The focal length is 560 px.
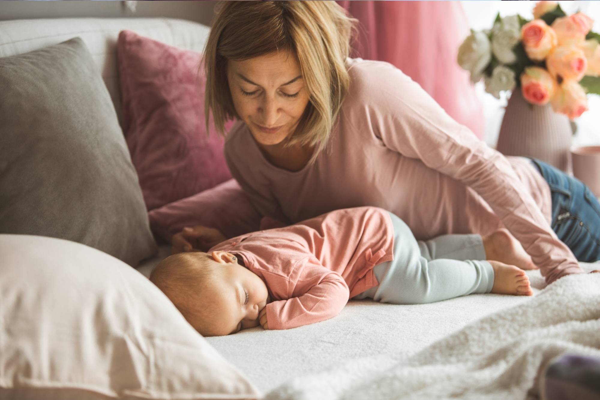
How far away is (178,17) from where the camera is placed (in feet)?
7.91

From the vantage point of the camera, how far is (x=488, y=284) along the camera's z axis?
1297 mm

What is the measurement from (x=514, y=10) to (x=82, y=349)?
2.48 meters

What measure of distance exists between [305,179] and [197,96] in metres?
0.55

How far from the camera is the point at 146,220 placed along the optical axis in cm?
148

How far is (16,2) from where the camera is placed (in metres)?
1.61

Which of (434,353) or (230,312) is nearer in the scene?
(434,353)

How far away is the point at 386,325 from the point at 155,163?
3.17ft

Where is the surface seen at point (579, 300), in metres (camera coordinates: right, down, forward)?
(0.44, 0.16, 0.88)

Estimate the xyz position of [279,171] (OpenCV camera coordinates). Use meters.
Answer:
(-0.06, -0.08, 1.55)

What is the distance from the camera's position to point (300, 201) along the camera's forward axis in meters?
1.58

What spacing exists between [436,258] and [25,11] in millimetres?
1378

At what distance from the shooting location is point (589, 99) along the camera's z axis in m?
2.61

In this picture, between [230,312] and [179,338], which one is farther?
[230,312]

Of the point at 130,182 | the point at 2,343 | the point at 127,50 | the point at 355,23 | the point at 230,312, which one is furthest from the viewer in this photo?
the point at 355,23

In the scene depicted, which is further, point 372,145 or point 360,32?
point 360,32

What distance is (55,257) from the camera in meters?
0.82

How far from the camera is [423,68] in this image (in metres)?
2.28

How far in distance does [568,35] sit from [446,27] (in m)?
0.52

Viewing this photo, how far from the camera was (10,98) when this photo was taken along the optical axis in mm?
1162

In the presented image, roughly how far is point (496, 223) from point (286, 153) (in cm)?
61

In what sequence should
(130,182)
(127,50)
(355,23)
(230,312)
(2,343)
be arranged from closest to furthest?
1. (2,343)
2. (230,312)
3. (130,182)
4. (127,50)
5. (355,23)

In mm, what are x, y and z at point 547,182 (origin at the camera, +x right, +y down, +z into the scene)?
(719, -51, 1617)
